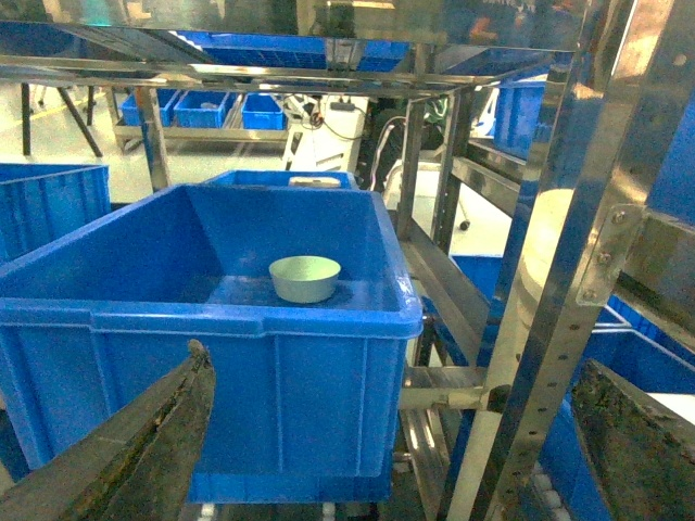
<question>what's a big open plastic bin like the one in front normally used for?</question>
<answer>It's used for holding, sorting or moving items.</answer>
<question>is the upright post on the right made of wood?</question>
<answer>no, it's shiny metal</answer>
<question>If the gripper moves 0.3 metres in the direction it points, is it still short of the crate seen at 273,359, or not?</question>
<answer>No.</answer>
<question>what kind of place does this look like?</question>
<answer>a workshop or factory-type space</answer>
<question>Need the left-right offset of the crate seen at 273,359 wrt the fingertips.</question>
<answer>Left 0.073 metres.</answer>
